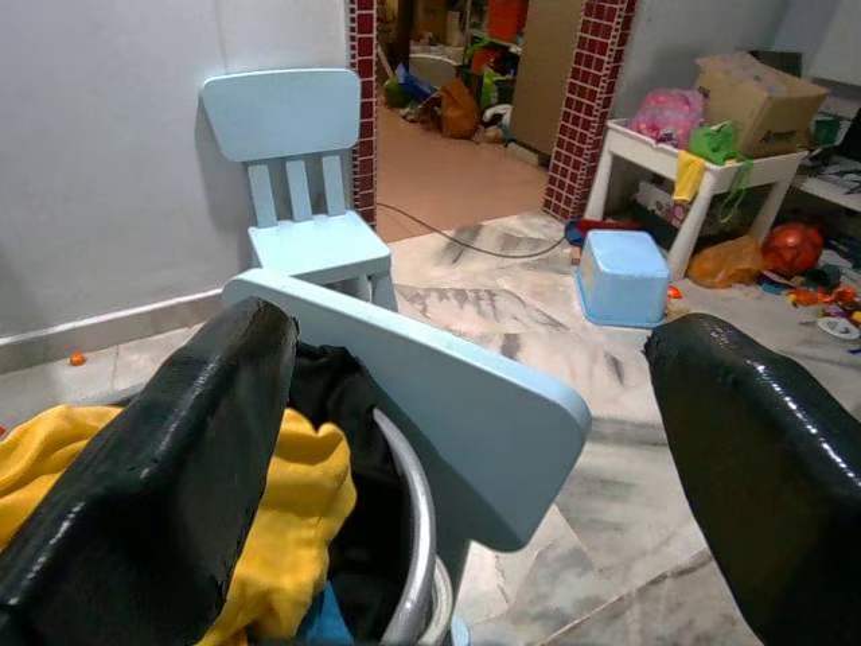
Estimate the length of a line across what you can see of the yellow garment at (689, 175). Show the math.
Physical size ≈ 14.6 cm
Edge pixels: (686, 204), (692, 153)
Apparent size = sqrt((692 - 686)^2 + (204 - 153)^2) = 51 px
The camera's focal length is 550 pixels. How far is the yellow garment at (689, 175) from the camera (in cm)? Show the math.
Depth = focal length * physical size / apparent size = 550 * 14.6 / 51 = 157.5 cm
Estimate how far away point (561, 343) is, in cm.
147.5
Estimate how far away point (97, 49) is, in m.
1.077
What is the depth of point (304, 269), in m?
1.196
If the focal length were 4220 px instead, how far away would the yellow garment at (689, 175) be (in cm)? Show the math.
Depth = focal length * physical size / apparent size = 4220 * 14.6 / 51 = 1208.1 cm
